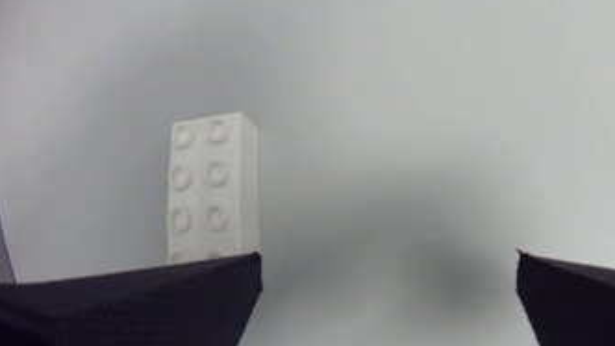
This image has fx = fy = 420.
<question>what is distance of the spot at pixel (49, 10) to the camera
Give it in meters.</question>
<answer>Approximately 0.253 meters.</answer>
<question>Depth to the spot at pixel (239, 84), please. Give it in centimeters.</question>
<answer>It's about 18.3 centimeters away.</answer>
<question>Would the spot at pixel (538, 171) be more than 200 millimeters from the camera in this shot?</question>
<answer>No.</answer>
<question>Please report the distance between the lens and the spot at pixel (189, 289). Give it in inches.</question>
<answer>Its depth is about 3.3 inches.</answer>
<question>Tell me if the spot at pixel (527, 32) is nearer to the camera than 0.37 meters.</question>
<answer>Yes.</answer>
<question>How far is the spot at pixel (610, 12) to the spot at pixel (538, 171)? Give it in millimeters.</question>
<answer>Around 87 millimeters.</answer>
